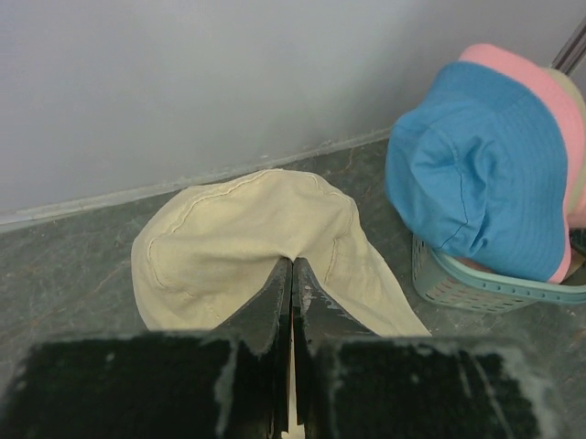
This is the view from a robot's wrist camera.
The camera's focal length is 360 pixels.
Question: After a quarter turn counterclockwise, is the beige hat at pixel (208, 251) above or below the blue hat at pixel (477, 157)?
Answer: below

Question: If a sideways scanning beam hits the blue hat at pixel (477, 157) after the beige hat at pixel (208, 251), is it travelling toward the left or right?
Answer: right

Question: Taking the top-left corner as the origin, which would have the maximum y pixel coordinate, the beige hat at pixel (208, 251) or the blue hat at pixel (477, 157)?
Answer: the beige hat

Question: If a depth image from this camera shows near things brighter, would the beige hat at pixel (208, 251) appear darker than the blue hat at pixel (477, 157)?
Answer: no

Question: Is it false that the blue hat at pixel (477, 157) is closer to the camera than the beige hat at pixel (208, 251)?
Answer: yes

